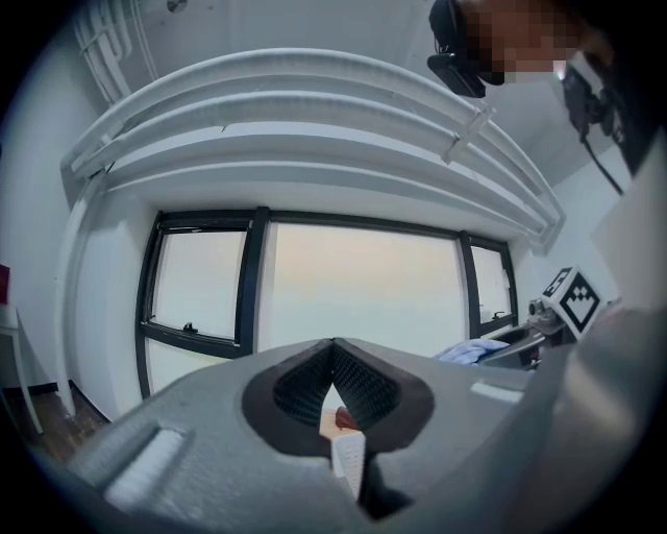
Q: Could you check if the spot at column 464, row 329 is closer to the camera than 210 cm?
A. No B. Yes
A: B
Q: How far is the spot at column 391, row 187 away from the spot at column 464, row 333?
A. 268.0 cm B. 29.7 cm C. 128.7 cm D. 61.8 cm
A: C
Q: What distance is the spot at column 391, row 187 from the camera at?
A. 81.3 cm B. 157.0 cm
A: A
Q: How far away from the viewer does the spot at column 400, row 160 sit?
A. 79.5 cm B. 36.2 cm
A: A
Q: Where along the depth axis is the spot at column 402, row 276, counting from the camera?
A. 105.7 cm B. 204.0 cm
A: A
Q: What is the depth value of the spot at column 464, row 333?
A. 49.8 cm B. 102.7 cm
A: B
